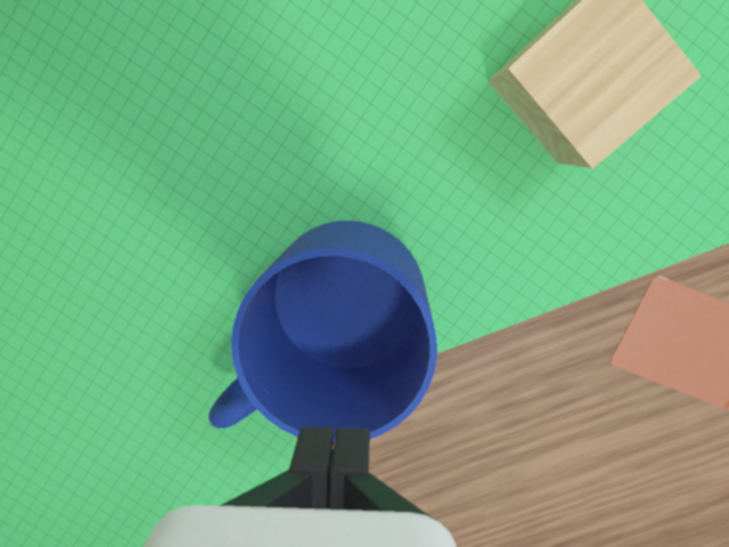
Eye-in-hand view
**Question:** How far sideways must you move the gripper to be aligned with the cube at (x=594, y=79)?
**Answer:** That's 10.0 centimeters to the right.

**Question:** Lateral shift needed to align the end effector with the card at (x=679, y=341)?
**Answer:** About 17.4 centimeters to the right, I think.

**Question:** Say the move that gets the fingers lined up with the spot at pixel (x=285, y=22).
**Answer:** It needs 3.5 centimeters to the left and 14.6 centimeters up.

